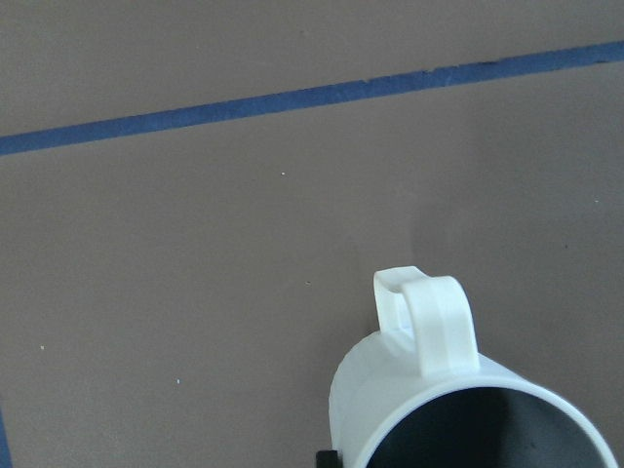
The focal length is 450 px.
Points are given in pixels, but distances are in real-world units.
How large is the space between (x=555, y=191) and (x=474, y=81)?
7.2 cm

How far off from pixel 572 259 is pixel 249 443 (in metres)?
0.20

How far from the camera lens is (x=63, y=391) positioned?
255 mm

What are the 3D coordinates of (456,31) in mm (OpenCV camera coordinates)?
(74, -106, 234)

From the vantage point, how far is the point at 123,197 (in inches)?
9.67

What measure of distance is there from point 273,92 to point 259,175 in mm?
44

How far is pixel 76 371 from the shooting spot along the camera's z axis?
25.4 cm

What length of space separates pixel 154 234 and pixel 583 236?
0.23 meters

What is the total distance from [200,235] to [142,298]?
0.05m

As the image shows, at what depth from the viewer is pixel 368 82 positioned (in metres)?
0.24

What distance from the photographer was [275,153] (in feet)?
0.79

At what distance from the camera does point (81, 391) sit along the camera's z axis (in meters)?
0.25

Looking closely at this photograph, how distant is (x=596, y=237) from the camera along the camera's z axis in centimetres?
23.8

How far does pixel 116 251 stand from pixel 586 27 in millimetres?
274

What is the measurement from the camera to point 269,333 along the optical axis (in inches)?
9.76

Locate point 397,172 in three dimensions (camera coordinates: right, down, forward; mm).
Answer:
(45, -34, 240)

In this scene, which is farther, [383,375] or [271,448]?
[271,448]

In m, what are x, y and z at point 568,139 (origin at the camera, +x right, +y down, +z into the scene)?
(0.133, -0.050, 0.235)

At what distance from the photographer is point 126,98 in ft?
0.79

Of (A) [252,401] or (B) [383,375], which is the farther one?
(A) [252,401]
